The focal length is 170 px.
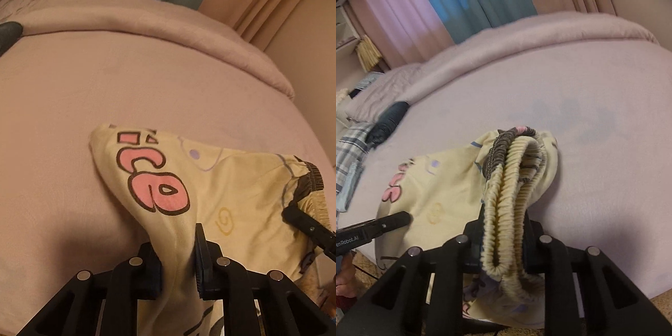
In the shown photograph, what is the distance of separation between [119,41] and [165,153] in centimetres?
42.2

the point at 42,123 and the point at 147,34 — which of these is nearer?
the point at 42,123

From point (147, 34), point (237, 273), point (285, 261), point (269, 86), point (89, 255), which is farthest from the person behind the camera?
point (269, 86)

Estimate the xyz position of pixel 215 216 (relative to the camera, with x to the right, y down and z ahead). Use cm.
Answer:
(4.2, 4.3, 14.8)

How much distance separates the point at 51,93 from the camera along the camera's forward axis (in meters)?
0.196

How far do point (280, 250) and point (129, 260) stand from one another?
16.6cm

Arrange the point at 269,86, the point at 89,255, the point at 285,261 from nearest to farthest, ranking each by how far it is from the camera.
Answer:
the point at 89,255 → the point at 285,261 → the point at 269,86

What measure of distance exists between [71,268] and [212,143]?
0.223 m

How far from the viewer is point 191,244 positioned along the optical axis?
92 mm

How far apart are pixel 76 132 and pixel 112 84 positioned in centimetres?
11.6

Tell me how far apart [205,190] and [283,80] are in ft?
2.725

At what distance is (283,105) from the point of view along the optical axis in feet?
1.749

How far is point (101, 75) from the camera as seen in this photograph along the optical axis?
251 millimetres

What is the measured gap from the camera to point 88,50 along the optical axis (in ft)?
0.970

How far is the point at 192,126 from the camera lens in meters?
0.242

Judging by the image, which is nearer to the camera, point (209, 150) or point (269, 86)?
point (209, 150)

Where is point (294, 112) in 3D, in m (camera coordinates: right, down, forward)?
(0.526, -0.249, 0.564)

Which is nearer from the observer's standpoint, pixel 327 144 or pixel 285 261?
pixel 285 261

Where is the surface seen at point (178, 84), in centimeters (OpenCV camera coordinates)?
(1.7, -15.9, 30.3)

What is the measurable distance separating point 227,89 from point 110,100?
0.943ft

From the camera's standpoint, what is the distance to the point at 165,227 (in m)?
0.094

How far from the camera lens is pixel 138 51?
1.159ft

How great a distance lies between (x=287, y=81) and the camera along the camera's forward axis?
25.15 inches
